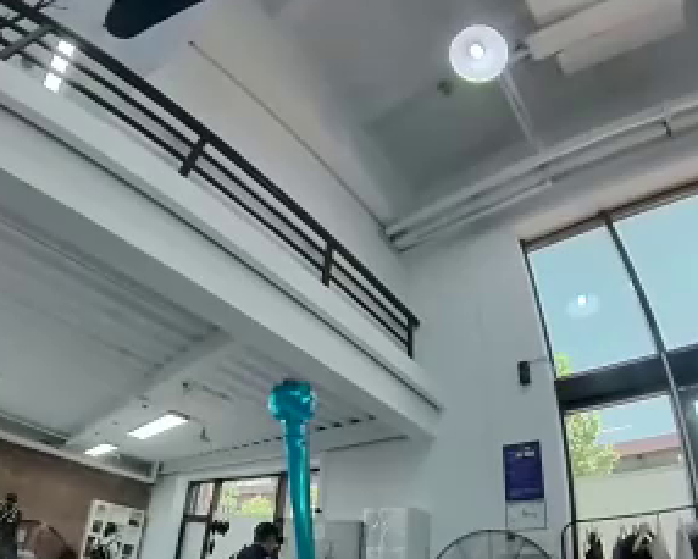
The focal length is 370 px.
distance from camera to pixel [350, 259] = 330 cm
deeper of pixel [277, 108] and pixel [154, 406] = pixel [277, 108]
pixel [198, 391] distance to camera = 319 cm
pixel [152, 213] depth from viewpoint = 168 cm
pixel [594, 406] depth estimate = 254 cm
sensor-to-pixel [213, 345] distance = 235 cm
